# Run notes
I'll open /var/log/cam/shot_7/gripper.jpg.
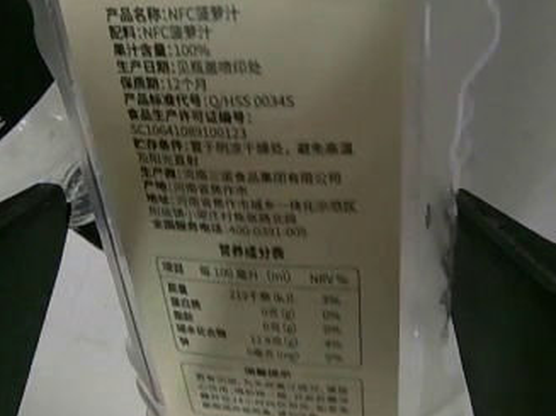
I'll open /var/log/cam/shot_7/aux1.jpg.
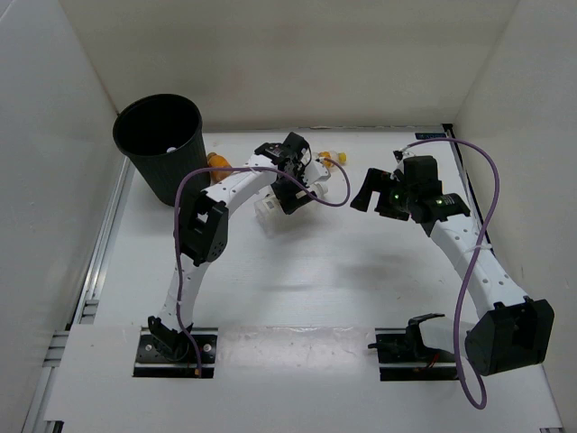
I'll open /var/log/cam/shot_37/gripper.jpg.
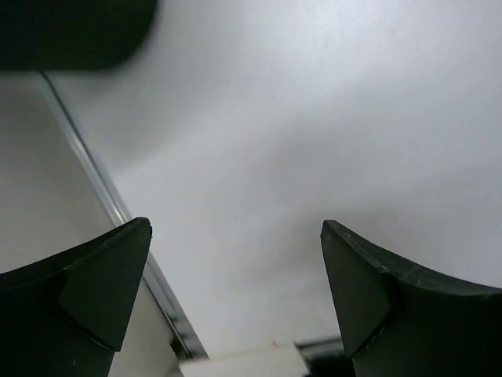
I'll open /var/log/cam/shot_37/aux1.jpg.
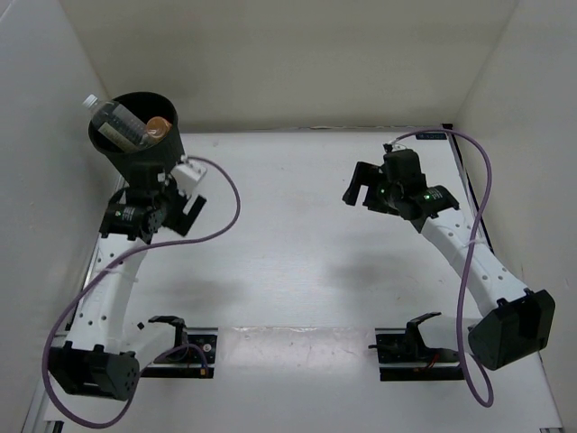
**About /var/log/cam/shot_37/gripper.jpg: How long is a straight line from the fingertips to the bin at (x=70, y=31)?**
19.4 cm

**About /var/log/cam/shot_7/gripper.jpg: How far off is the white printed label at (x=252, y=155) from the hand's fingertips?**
4.3 cm

